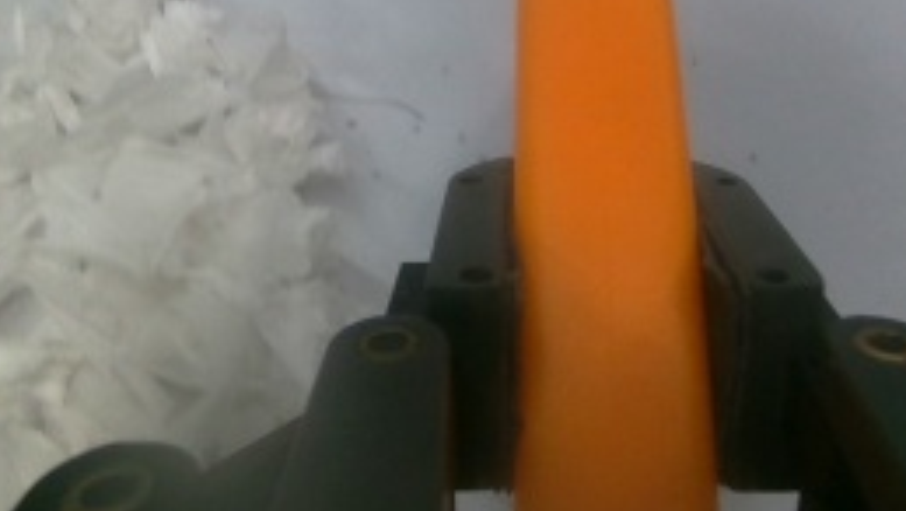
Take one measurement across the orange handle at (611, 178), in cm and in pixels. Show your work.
Physical size ≈ 2.1 cm
Opposite edges: (519, 181), (691, 176)
Apparent size = √((691 − 519)² + (181 − 176)²) = 172 px
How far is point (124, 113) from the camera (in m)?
0.173
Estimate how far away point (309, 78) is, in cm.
17.8
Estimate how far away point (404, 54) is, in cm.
18.0
